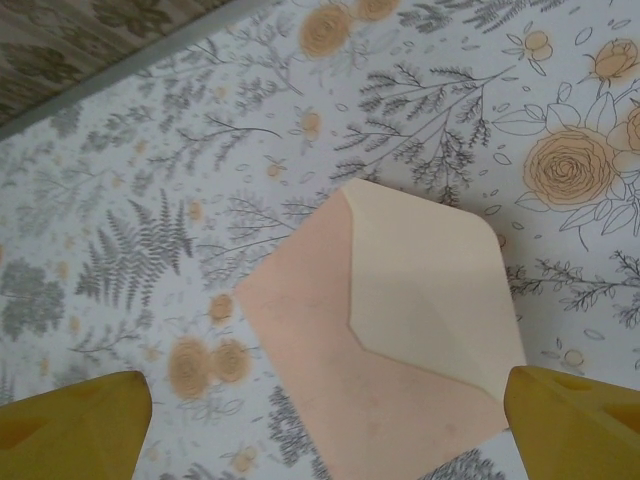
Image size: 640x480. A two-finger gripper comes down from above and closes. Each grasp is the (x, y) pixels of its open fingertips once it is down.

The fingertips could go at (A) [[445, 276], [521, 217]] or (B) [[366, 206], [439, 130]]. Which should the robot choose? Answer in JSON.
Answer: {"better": "A", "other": "misses"}

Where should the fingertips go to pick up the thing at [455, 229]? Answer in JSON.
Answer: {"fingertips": [[443, 265], [510, 216]]}

